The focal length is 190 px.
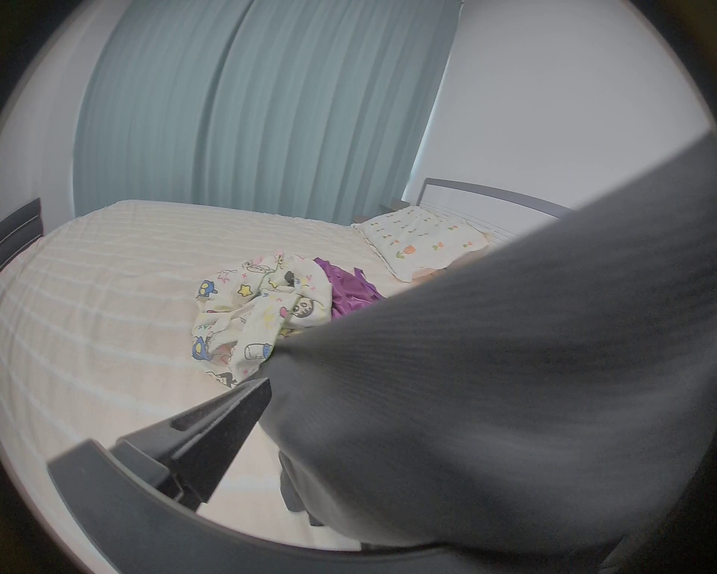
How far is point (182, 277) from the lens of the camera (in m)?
0.36

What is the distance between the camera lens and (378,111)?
3.686 feet

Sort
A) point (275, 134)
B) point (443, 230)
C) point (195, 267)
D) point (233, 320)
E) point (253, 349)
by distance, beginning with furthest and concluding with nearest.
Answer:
1. point (275, 134)
2. point (443, 230)
3. point (195, 267)
4. point (233, 320)
5. point (253, 349)

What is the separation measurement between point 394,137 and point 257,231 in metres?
1.27

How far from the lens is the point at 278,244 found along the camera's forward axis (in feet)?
2.21

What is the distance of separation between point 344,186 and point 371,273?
1.05 m

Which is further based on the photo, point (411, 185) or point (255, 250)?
point (411, 185)

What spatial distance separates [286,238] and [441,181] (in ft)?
3.03

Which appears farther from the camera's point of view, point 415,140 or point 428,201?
point 415,140

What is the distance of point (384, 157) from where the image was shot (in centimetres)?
133.6

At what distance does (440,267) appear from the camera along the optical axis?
2.195 ft

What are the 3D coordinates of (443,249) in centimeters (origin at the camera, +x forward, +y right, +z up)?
(69.5, 32.8, 14.1)

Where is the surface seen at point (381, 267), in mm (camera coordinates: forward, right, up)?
(742, 91, 77)

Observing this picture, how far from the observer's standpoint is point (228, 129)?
3.143 ft

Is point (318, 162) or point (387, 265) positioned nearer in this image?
point (387, 265)

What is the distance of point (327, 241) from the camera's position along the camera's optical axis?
85.3cm

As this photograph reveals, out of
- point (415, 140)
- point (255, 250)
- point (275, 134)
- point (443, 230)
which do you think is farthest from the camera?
point (415, 140)

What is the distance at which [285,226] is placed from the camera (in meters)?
0.91

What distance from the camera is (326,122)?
110.3cm

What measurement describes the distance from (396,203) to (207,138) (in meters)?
1.51

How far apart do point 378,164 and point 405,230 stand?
829 mm

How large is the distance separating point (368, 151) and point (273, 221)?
928mm

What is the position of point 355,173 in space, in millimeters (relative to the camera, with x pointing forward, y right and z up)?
(1364, -16, 875)
